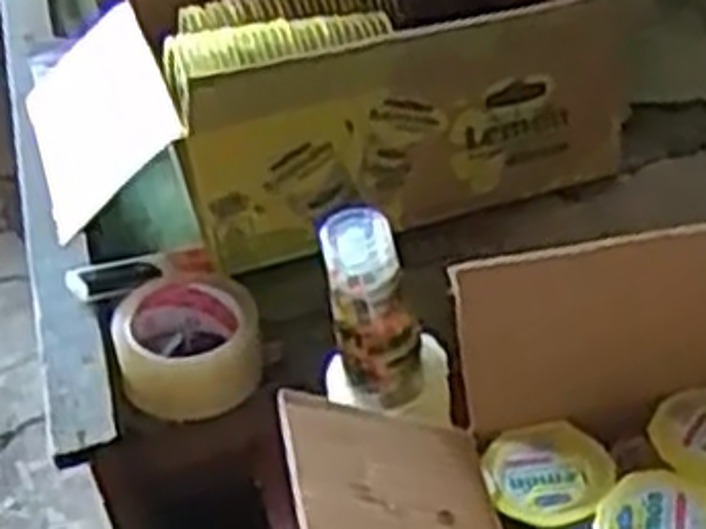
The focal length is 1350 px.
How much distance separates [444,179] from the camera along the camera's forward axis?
1.009 m

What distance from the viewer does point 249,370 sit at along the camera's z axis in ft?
3.086

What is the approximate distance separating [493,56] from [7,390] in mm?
1191

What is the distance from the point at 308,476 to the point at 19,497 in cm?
124.5

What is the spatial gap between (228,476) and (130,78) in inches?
15.82

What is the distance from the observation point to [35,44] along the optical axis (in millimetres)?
1181

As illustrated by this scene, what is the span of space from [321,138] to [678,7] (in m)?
0.411

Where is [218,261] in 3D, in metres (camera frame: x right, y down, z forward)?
(-0.096, -0.003, 0.983)

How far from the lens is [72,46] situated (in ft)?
3.740

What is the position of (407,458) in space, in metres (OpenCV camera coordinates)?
(0.029, 0.103, 0.722)

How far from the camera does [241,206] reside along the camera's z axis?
96.7 cm

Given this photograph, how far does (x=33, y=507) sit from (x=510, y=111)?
1071 millimetres

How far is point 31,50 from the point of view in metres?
1.185

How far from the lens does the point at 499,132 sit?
3.259 ft

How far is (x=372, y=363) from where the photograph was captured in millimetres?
800

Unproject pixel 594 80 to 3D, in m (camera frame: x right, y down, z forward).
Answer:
(0.179, -0.136, 0.985)

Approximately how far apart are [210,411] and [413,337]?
0.191 m

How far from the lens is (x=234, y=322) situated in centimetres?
97.1
